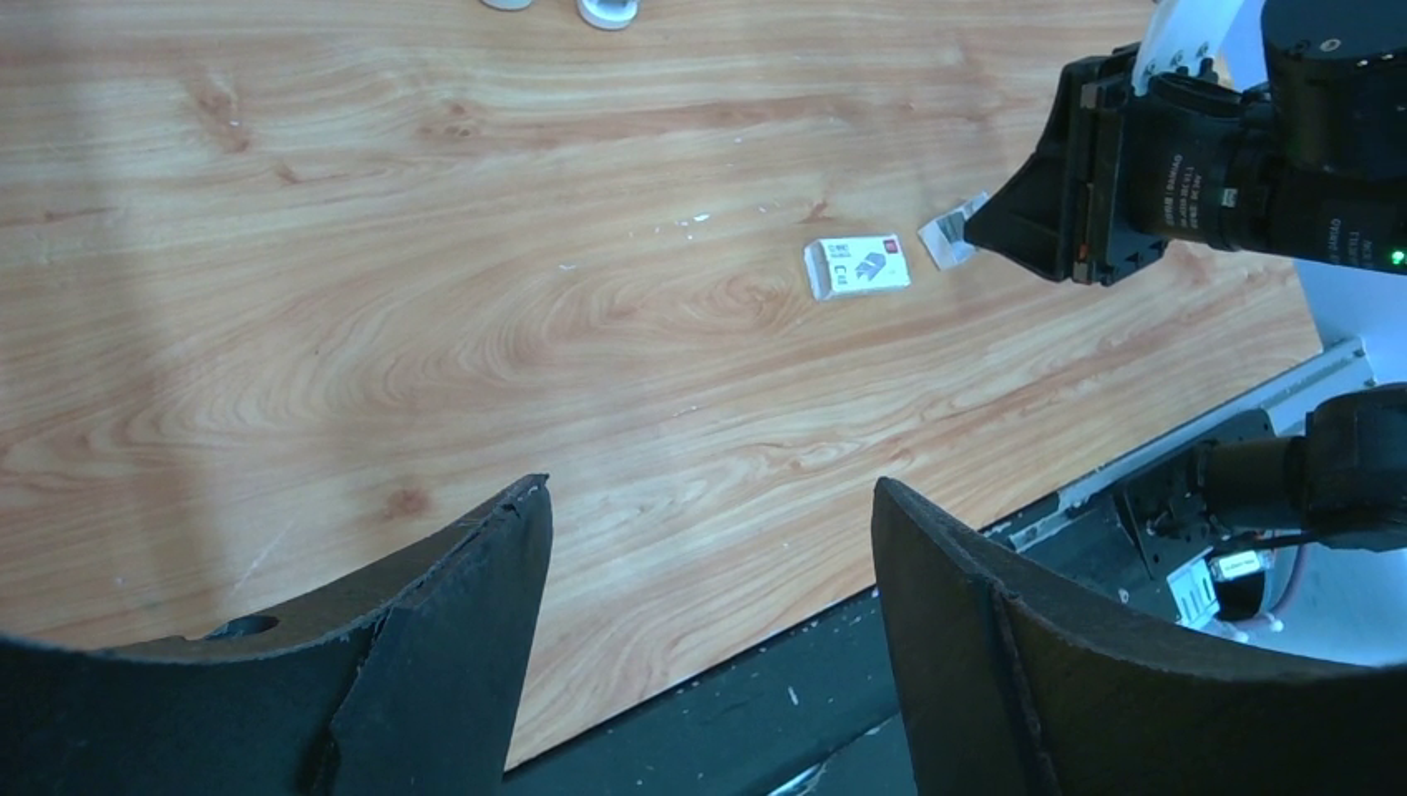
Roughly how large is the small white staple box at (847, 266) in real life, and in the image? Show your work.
True size ≈ 5.6 cm
Edges: (809, 272), (904, 258)
Size in pixels = √((904 - 809)² + (272 - 258)²) = 96 px
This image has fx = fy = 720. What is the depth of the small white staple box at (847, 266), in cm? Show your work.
Depth = focal length · true size / size in pixels = 720 · 5.6 / 96 = 42.0 cm
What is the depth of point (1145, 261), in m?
0.347
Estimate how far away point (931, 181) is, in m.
0.451
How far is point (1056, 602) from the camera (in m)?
0.084
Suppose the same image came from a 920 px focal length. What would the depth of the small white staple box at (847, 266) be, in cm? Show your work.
Depth = focal length · true size / size in pixels = 920 · 5.6 / 96 = 53.7 cm
